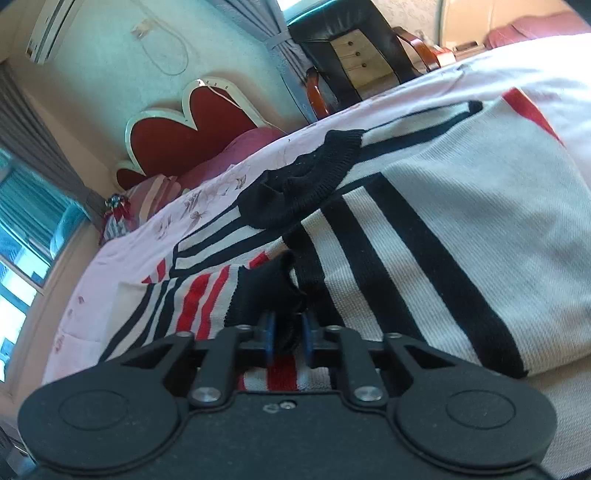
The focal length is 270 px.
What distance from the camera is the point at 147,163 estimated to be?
180.7 cm

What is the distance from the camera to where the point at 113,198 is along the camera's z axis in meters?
1.673

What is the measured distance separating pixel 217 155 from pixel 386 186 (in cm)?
169.0

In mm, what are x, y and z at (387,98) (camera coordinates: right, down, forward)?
(113, -176, 267)

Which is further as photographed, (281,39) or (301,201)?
(281,39)

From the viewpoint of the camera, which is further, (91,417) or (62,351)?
(62,351)

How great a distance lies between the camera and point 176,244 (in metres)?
0.397

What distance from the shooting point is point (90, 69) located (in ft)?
4.067

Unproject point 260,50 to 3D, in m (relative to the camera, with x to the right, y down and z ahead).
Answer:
(-0.156, -1.084, 1.190)

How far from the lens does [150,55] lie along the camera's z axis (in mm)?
1203

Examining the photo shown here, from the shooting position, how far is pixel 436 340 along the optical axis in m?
0.115

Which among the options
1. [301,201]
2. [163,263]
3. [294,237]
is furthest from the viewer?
[163,263]

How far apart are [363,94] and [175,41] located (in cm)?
111.0

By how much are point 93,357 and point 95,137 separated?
2187 millimetres

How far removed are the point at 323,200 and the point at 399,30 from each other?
1254 mm

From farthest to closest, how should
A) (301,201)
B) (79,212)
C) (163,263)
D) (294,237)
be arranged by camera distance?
(79,212) → (163,263) → (301,201) → (294,237)

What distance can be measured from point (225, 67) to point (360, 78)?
2.486ft

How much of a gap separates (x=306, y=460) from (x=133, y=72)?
201.2 centimetres

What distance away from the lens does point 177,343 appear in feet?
0.268

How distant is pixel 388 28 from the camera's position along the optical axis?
89.8 centimetres

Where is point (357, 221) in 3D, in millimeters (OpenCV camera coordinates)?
(48, -21, 188)

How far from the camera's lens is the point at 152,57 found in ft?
3.981

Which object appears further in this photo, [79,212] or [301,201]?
[79,212]
